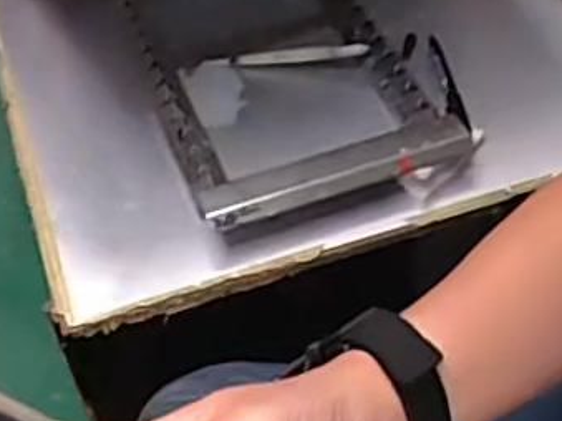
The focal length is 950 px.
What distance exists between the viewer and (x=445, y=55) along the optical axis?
0.768 m

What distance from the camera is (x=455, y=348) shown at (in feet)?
1.352

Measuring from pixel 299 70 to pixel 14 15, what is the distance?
0.255 m

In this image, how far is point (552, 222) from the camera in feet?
1.460

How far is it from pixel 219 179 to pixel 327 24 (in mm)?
218

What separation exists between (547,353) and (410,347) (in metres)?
0.069

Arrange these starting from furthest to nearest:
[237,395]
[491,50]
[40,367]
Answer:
1. [40,367]
2. [491,50]
3. [237,395]

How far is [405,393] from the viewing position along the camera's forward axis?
1.276ft

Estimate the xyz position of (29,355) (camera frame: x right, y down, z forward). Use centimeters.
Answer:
(-30.6, 17.6, 114.5)

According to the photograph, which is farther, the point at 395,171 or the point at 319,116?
the point at 319,116

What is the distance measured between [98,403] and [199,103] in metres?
0.297

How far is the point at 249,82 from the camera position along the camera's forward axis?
0.769m

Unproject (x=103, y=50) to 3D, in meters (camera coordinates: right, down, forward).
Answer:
(-0.147, -0.132, 0.788)

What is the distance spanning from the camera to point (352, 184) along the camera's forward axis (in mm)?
671

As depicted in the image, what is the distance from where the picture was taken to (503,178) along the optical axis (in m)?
0.746

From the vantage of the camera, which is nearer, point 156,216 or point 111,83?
point 156,216

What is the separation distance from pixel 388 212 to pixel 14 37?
35.4 centimetres

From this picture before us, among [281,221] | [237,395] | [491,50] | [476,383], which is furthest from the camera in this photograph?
[491,50]

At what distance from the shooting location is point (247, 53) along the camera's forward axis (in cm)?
76.3

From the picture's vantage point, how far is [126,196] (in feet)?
2.249

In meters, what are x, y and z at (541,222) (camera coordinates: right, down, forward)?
(0.123, 0.006, 0.447)

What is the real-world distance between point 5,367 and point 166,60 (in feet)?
1.851

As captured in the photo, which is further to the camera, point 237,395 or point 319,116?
point 319,116
